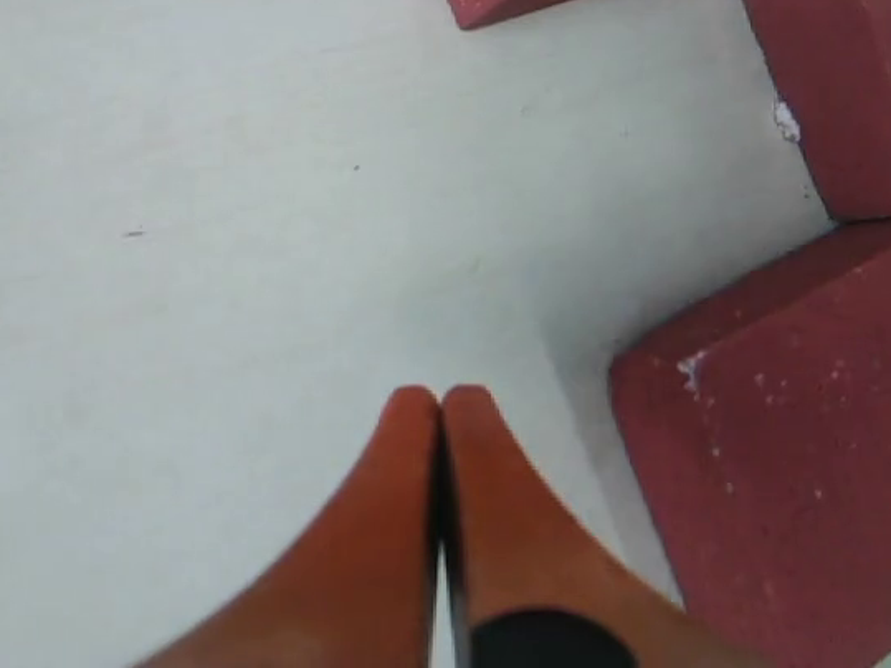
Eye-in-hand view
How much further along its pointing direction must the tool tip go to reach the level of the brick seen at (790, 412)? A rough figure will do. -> Around 5 inches to go.
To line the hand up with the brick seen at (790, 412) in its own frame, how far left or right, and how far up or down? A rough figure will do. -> Shift 4 inches right and 3 inches down.
